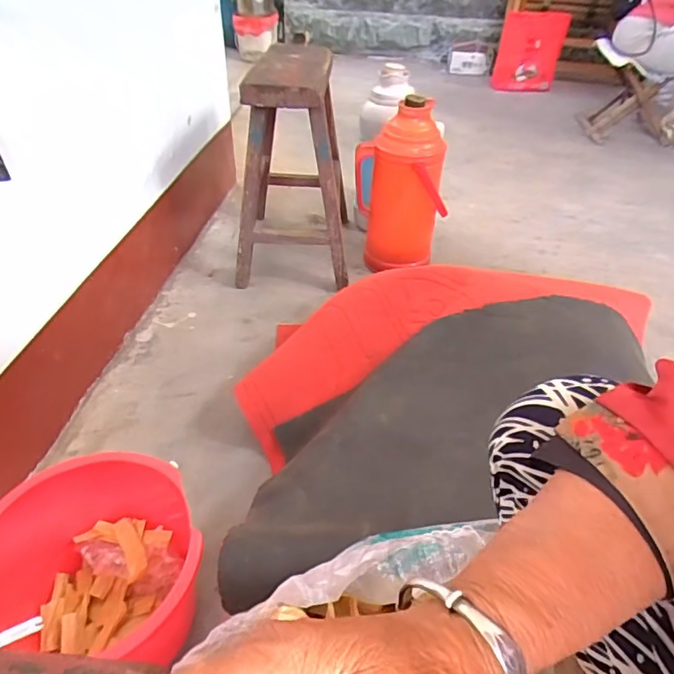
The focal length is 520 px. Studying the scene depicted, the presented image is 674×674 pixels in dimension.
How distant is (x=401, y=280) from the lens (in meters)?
0.871

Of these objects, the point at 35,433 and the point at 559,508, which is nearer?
the point at 559,508

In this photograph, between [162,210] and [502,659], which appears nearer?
[502,659]

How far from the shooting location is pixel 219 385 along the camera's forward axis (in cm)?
94.7

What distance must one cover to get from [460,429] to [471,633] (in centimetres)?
43.8

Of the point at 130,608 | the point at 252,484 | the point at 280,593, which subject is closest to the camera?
the point at 280,593

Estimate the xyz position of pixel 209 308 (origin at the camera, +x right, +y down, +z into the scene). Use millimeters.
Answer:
(-274, -61, 1109)

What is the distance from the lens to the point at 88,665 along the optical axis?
224mm

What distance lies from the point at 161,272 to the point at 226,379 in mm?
359

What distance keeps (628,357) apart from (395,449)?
33.9cm

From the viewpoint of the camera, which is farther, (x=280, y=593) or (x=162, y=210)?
(x=162, y=210)

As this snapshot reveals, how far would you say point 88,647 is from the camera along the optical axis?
1.901ft

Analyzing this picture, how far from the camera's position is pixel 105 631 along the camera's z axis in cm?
59.3

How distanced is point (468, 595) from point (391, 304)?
2.164ft

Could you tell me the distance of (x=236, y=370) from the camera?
97.8 centimetres

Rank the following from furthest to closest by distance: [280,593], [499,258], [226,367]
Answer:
1. [499,258]
2. [226,367]
3. [280,593]

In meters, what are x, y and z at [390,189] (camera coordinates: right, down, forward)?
(0.113, -0.314, 1.093)

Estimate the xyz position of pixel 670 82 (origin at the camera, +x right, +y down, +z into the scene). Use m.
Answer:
(1.371, -1.045, 2.120)

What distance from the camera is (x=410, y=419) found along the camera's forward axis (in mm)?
645

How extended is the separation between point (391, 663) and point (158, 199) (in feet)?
3.684

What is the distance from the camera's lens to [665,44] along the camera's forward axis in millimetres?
1956

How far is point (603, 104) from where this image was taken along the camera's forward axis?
2379 millimetres

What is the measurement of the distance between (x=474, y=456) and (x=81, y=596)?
494 millimetres
